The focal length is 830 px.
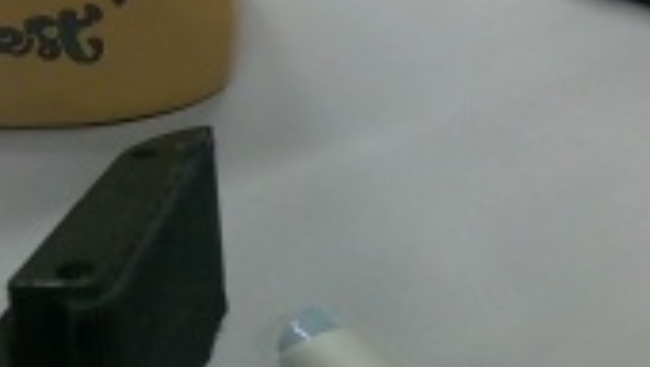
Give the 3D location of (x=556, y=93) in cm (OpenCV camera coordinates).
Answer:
(5.6, -2.2, 19.4)

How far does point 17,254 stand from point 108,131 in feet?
0.11

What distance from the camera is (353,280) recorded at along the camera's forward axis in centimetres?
16.6

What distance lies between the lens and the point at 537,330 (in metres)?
0.16

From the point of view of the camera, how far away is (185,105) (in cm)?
18.6

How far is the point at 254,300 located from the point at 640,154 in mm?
92

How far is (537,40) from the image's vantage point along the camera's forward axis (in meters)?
0.20

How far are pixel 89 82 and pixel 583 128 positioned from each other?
108 mm

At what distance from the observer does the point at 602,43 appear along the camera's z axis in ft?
0.67

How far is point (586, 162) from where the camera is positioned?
18.2cm

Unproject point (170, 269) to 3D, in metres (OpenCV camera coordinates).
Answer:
(-0.015, 0.008, 0.084)

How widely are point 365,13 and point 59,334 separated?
0.15 m

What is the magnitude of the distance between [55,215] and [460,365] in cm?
8.7

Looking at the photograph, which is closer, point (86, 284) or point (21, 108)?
point (86, 284)

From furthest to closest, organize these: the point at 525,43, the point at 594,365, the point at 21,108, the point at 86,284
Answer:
the point at 525,43 → the point at 21,108 → the point at 594,365 → the point at 86,284

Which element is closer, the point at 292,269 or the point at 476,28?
the point at 292,269

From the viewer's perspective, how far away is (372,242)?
171 millimetres

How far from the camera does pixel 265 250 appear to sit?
0.17m

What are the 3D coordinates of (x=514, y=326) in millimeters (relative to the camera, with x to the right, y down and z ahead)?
(37, 27, 159)

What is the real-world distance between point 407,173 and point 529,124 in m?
0.03

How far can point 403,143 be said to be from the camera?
18.6cm

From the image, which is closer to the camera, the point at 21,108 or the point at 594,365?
the point at 594,365

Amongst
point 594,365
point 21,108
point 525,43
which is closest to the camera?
point 594,365
